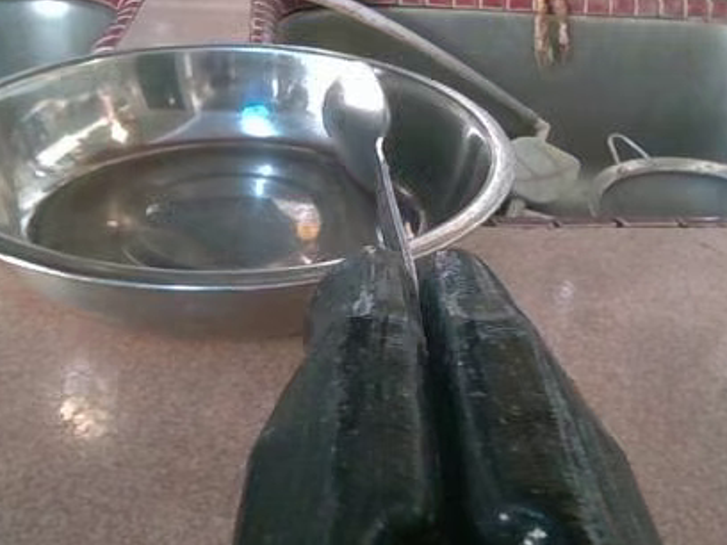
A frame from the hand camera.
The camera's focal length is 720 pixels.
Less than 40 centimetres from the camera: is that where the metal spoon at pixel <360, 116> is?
yes
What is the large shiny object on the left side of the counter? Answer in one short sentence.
It is a metal bowl.
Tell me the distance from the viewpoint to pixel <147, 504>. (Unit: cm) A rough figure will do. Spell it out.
thirteen centimetres
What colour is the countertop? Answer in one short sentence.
The countertop is pinkish brown.
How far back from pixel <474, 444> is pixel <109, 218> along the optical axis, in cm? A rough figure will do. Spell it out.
fourteen centimetres
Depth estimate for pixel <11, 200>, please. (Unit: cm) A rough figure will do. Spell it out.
nineteen centimetres
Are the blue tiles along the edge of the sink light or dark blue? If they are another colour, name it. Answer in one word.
Red
